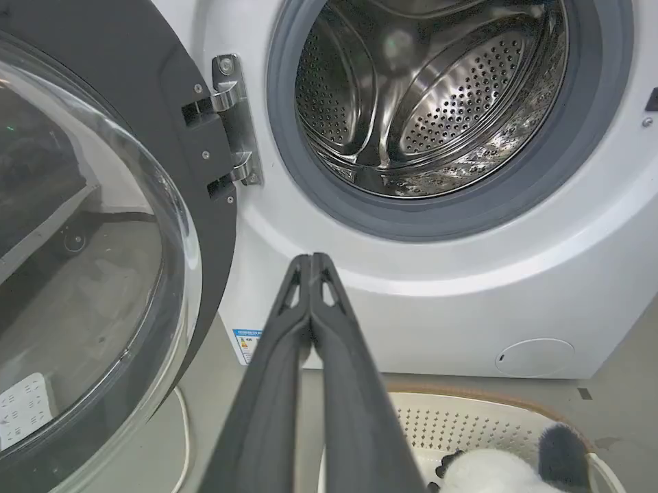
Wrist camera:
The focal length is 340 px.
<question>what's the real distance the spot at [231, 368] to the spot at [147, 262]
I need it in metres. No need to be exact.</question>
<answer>0.44 m.</answer>
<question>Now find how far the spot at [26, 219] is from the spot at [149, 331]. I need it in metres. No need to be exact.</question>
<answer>0.14 m.</answer>
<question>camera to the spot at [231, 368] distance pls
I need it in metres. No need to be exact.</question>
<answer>0.66 m.</answer>
